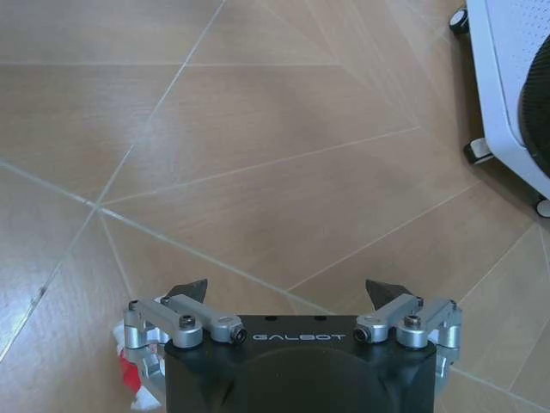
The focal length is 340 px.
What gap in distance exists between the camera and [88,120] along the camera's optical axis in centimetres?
34.3

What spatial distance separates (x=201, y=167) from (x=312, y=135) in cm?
17.7

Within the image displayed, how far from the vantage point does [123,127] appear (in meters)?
0.358

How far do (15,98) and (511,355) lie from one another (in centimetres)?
73.1

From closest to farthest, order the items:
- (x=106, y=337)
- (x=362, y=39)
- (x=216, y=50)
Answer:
(x=106, y=337), (x=216, y=50), (x=362, y=39)

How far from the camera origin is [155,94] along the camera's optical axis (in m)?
0.385

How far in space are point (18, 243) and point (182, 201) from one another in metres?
0.147

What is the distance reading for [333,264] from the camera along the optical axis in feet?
1.397

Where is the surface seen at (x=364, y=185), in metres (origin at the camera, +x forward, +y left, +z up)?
(0.495, -0.139, 0.035)

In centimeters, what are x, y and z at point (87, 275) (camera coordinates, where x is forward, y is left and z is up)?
(29.9, 16.4, -5.9)

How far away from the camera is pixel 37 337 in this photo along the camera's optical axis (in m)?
0.272

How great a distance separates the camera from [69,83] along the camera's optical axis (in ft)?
1.136

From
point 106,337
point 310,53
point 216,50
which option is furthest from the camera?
point 310,53

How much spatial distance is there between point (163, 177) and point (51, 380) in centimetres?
20.4

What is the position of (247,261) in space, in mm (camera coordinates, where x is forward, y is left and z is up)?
(375, 26, -58)

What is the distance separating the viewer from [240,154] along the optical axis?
0.414 m

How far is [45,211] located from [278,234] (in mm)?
238

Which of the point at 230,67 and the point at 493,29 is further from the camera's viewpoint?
the point at 493,29

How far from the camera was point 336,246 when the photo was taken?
437 millimetres

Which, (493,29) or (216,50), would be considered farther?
(493,29)

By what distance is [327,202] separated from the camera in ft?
1.487

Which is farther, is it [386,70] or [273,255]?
[386,70]

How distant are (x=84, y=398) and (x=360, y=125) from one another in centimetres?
48.8
